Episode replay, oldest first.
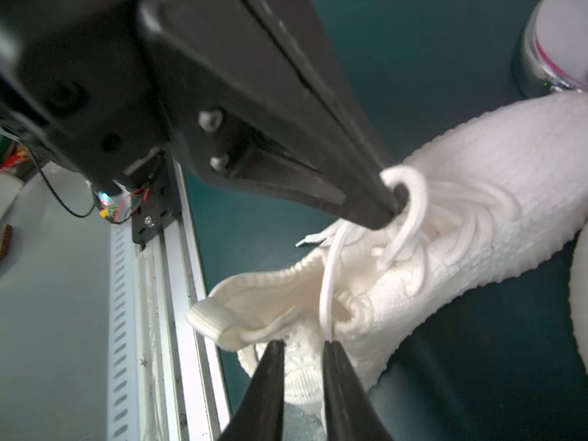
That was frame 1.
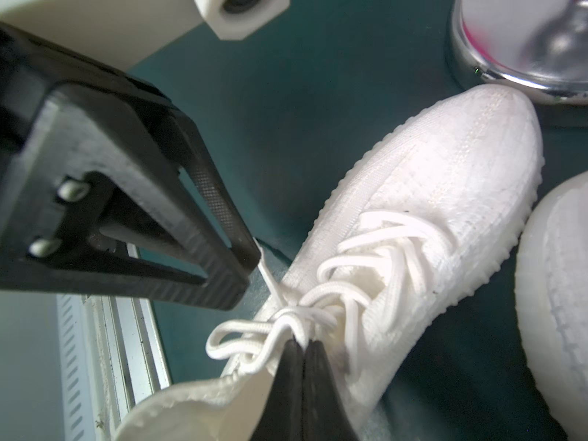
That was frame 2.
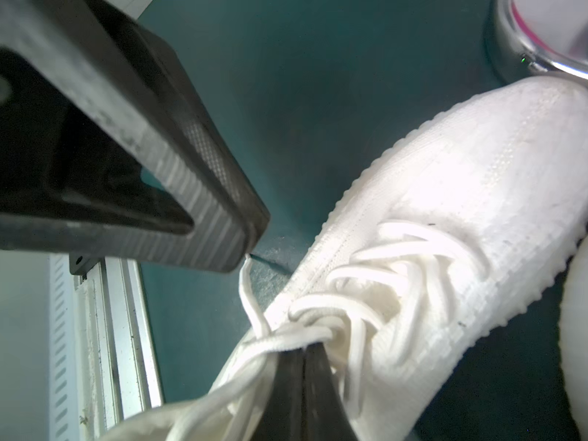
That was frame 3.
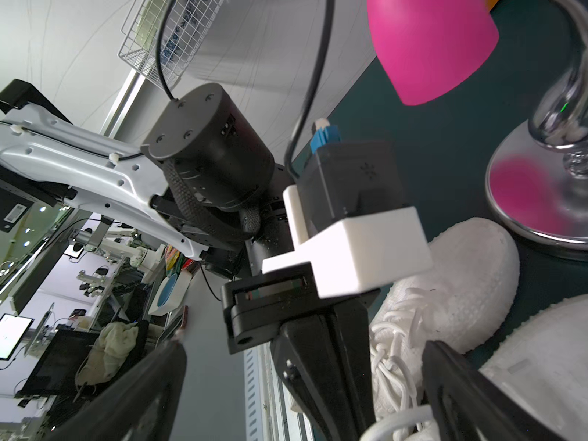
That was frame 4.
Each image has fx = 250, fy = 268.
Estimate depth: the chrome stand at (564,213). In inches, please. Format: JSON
{"answer_in": 8.0}
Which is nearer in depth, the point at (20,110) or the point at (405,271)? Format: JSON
{"answer": "point at (405,271)"}
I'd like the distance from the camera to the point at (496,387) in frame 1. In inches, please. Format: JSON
{"answer_in": 5.4}
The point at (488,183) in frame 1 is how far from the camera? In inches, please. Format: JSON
{"answer_in": 5.2}
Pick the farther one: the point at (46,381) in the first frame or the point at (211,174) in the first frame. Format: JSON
{"answer": "point at (46,381) in the first frame"}
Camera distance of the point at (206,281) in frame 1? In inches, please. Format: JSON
{"answer_in": 9.9}
